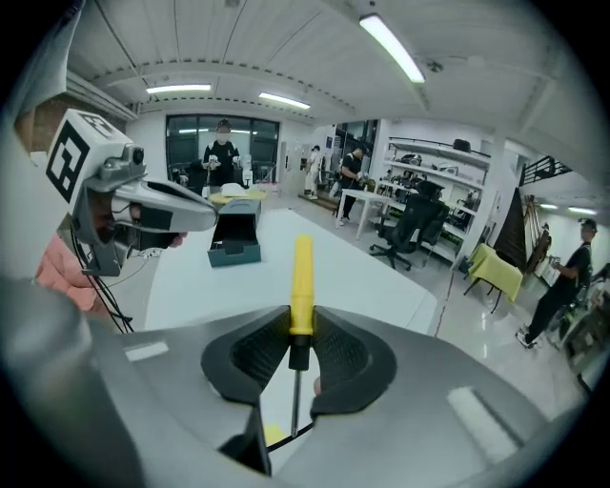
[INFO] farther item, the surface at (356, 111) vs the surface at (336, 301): the surface at (356, 111)
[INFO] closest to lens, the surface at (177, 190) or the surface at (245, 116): the surface at (177, 190)
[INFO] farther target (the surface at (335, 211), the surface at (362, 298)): the surface at (335, 211)
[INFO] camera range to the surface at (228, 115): 11.1 feet
